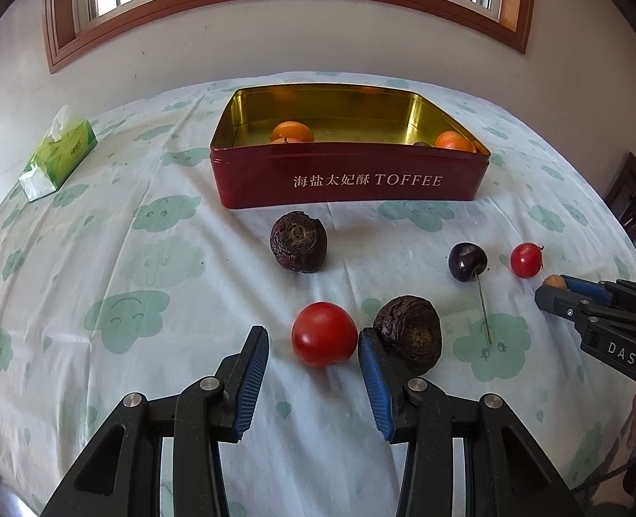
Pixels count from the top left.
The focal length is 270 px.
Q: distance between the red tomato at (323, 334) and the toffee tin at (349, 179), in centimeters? About 12.3 cm, straight-line.
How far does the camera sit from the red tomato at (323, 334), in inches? Looks like 4.3 in.
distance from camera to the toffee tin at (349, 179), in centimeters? Looks like 19.0 cm.
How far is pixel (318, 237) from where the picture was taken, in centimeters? I'd estimate 15.5 cm.
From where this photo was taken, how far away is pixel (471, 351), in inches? Approximately 5.1 in.
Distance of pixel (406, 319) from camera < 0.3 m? Yes
